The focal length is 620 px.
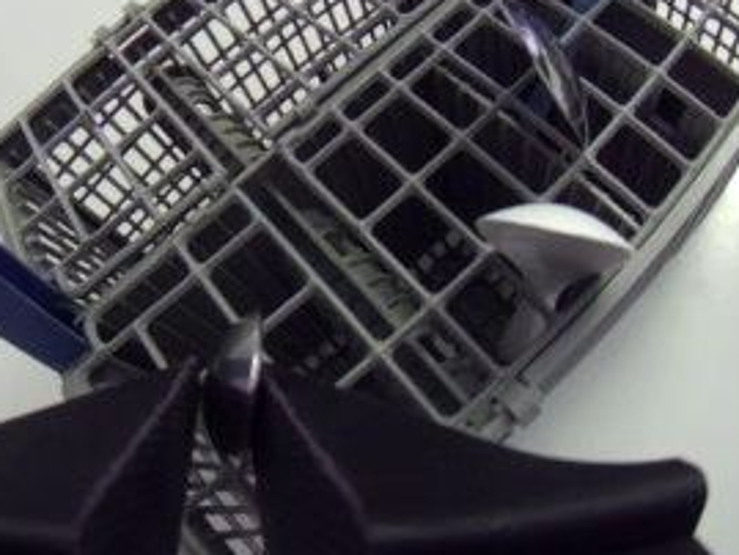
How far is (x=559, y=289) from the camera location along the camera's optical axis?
117 millimetres

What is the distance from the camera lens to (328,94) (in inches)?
5.37

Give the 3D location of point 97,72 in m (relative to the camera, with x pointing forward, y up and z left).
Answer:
(0.158, 0.058, 0.076)

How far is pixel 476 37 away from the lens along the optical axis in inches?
5.34

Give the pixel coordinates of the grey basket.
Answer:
[190,152]

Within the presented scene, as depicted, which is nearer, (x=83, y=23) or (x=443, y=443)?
(x=443, y=443)

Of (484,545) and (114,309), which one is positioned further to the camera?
(114,309)

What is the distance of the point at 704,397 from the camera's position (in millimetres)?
206

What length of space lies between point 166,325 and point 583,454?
0.16 m

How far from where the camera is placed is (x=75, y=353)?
121mm

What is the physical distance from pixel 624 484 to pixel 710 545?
0.633 feet

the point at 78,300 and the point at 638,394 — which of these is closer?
the point at 78,300

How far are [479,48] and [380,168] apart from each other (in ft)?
0.12

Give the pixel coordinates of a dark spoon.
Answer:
(537, 56)

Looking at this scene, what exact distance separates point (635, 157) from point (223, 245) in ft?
0.30

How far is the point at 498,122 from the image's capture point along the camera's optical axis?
0.13m

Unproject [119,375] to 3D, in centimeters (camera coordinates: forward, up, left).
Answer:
(12.4, -2.2, 5.2)

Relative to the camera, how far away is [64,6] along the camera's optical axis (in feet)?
1.17

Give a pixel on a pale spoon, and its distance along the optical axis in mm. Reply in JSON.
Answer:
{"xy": [553, 248], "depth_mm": 107}

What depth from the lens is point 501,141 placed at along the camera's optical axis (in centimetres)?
13.1
